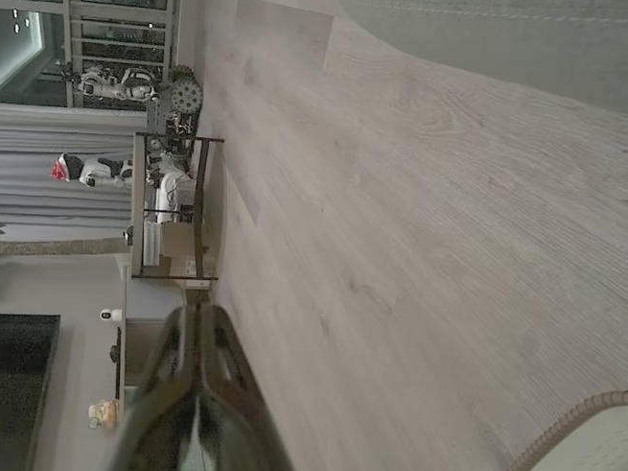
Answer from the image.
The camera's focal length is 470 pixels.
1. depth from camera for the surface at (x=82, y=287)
289 cm
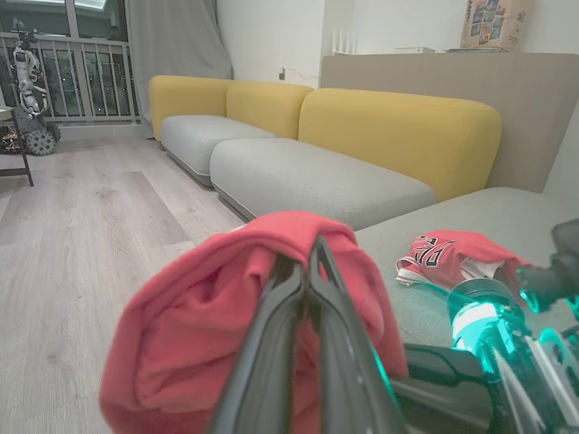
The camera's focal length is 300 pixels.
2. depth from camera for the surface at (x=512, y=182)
118 cm
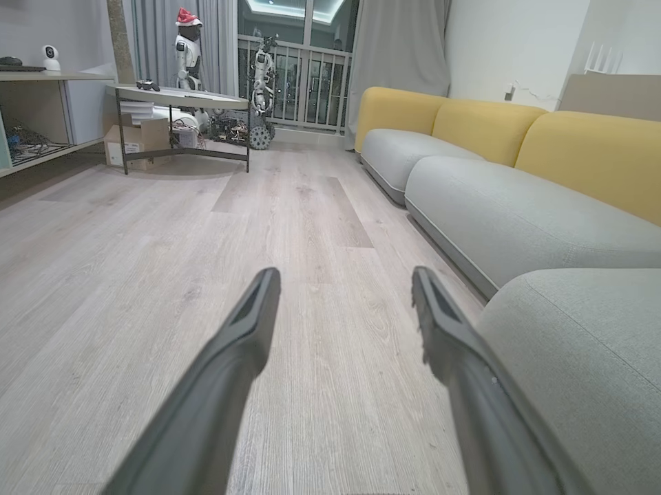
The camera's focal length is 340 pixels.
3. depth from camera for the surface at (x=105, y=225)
137 cm
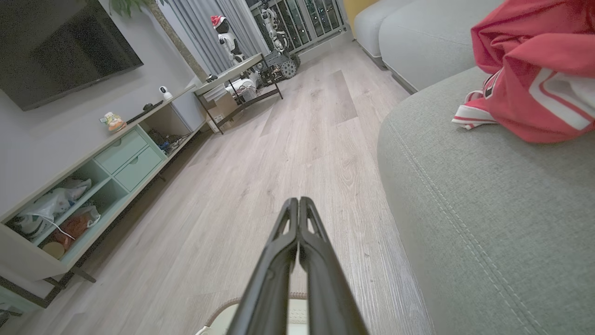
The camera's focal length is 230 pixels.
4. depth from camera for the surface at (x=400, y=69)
116 cm
